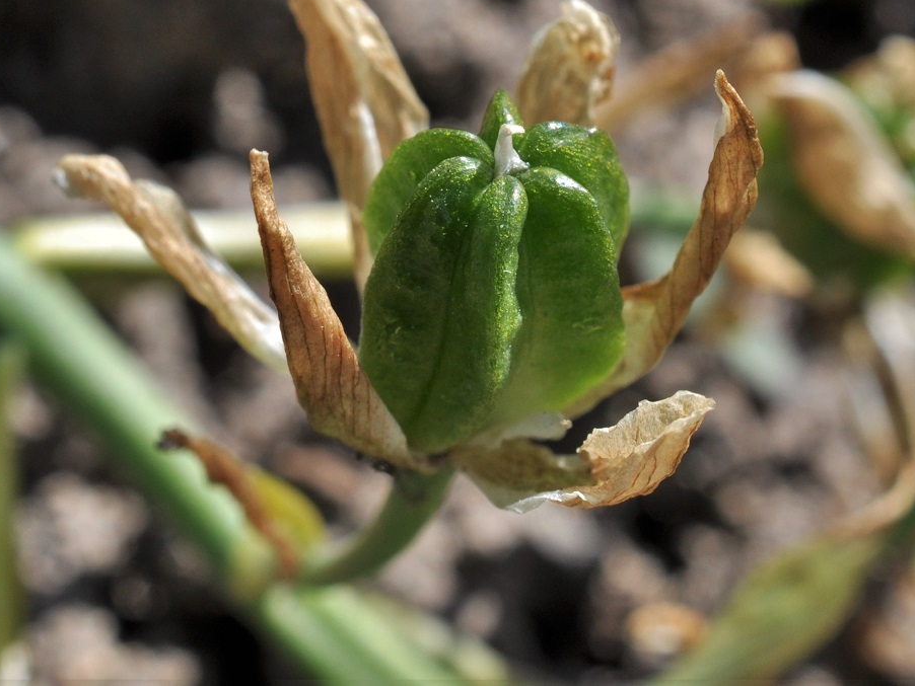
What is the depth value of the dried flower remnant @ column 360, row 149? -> 6.4 cm.
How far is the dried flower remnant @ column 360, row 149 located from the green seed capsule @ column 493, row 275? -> 1.1 cm.
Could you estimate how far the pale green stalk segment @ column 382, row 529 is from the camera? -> 6.3 cm.
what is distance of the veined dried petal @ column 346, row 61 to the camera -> 6.4 cm.
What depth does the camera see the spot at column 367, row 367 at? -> 5.8 cm.
